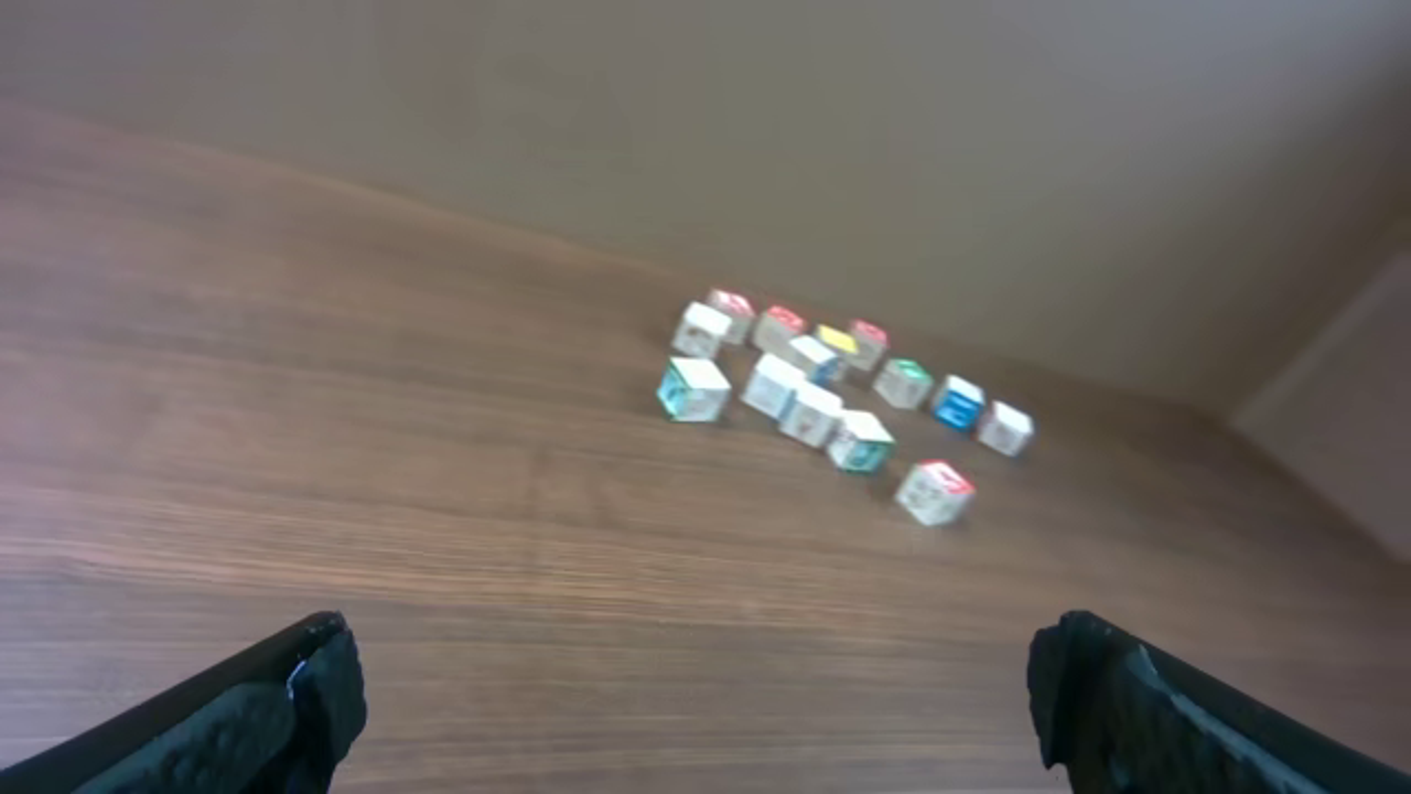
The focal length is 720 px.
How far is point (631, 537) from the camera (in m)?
0.355
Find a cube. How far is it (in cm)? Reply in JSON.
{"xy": [933, 495], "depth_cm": 45.7}
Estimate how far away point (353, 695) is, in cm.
9.6
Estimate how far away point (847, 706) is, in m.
0.322
